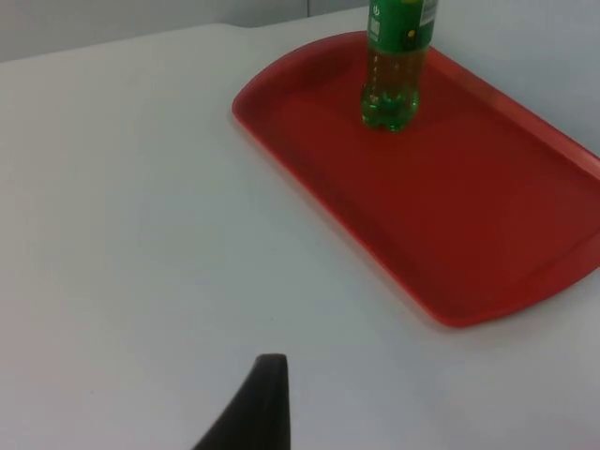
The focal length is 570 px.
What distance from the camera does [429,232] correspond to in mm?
515

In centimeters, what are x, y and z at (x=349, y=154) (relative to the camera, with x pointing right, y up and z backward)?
(4.6, 8.2, -58.1)

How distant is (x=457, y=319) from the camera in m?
0.447

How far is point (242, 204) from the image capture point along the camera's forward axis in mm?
536

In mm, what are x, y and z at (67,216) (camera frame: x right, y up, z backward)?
(-213, 17, -524)

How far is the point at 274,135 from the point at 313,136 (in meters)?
0.041

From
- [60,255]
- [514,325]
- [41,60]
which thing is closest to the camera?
[514,325]

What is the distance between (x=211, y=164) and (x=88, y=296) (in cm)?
17.9

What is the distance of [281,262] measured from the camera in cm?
49.2

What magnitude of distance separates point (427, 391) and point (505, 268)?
5.42 inches

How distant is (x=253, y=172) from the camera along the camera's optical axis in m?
0.565

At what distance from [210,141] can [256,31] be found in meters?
0.217

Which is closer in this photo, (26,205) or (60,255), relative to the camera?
(60,255)

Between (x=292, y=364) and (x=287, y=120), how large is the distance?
28.8 cm

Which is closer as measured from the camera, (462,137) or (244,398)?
(244,398)

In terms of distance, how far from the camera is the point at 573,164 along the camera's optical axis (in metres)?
0.574

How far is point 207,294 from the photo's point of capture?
47.0 cm

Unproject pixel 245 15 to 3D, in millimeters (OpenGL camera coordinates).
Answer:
(-76, 287, -756)

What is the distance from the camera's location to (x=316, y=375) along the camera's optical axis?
42.4 centimetres

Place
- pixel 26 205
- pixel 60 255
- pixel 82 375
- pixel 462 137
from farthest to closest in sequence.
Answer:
pixel 462 137, pixel 26 205, pixel 60 255, pixel 82 375

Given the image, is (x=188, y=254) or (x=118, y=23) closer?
(x=188, y=254)

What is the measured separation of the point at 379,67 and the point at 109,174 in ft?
0.919

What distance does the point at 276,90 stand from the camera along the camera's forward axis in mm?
634
